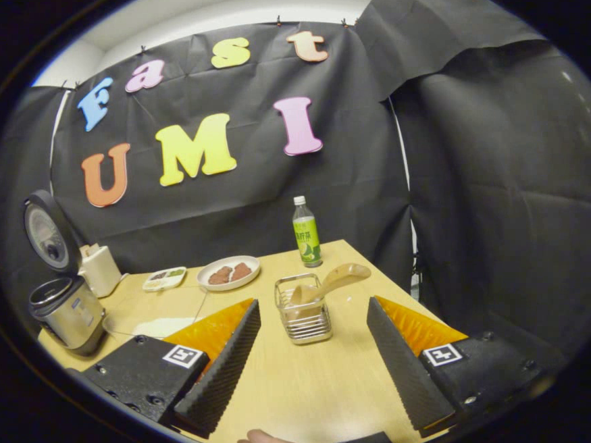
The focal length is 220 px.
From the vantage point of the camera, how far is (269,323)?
0.364 m

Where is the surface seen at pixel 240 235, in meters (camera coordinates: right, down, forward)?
(-0.231, 0.067, 0.895)

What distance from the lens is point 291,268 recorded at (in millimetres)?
613

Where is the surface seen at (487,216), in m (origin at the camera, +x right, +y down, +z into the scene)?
(0.537, -0.013, 0.429)

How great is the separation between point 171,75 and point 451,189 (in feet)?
4.357

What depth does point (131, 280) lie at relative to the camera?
2.139ft

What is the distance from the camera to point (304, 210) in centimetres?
57.3

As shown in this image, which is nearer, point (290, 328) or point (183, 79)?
point (290, 328)

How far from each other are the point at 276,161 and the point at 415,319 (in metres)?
0.836

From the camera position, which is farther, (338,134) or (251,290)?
(338,134)

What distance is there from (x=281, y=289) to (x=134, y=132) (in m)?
1.018

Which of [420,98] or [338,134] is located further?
[338,134]

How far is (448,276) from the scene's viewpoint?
66.9 centimetres

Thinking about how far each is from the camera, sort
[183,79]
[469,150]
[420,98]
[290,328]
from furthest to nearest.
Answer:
[183,79]
[420,98]
[469,150]
[290,328]

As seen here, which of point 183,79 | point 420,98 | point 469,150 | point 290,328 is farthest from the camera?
point 183,79

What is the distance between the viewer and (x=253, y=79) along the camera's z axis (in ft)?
2.572

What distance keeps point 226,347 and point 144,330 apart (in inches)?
18.00

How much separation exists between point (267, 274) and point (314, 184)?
477 mm

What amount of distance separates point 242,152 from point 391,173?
65.1 cm

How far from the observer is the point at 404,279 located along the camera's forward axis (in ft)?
3.238

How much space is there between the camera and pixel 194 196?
0.839 m

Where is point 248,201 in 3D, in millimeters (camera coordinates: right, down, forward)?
(-190, -91, 865)

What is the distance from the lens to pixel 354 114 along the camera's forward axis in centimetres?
82.9
